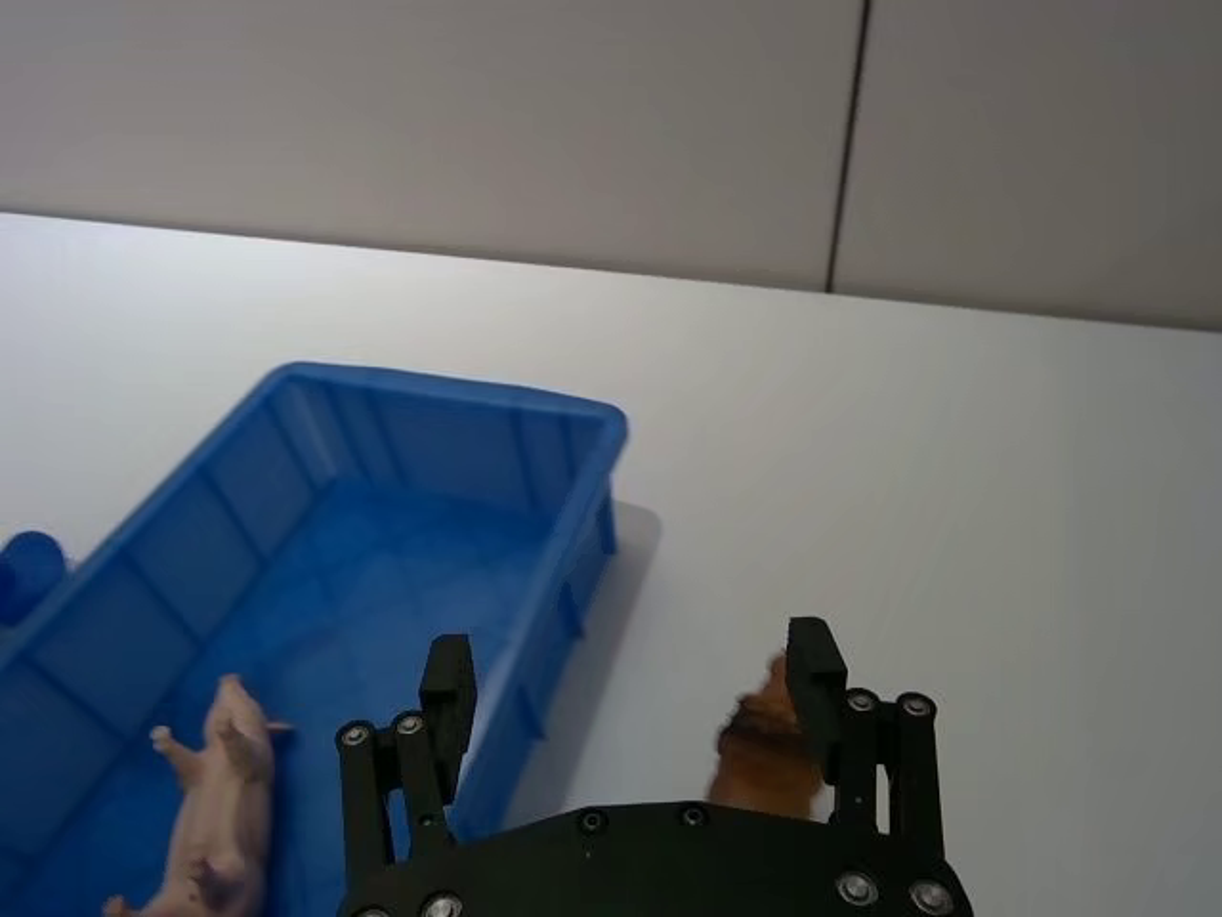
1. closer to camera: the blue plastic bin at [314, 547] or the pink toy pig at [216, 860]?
The pink toy pig.
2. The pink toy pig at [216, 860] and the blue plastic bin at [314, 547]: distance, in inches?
About 6.3 inches.
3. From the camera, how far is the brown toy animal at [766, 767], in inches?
About 8.6 inches.
